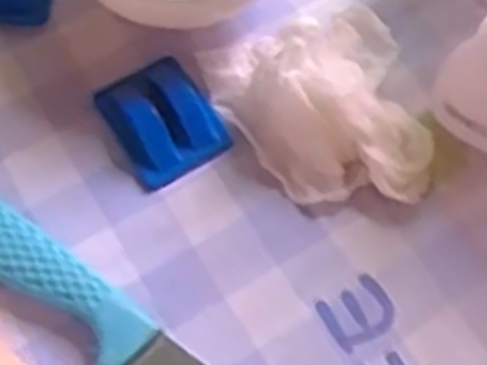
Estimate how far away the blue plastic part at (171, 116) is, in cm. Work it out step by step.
Opposite edges: (136, 72), (191, 171)
Actual size ≈ 4.1 cm
Size in pixels = √((191 - 136)² + (171 - 72)²) = 113 px
Focal length ≈ 1080 px
Distance from the camera = focal length × actual size / size in pixels = 1080 × 4.1 / 113 = 39.2 cm
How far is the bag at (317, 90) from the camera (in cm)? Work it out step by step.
Opposite edges: (325, 5), (404, 203)
Actual size ≈ 7.5 cm
Size in pixels = √((404 - 325)² + (203 - 5)²) = 213 px
Distance from the camera = focal length × actual size / size in pixels = 1080 × 7.5 / 213 = 38.0 cm
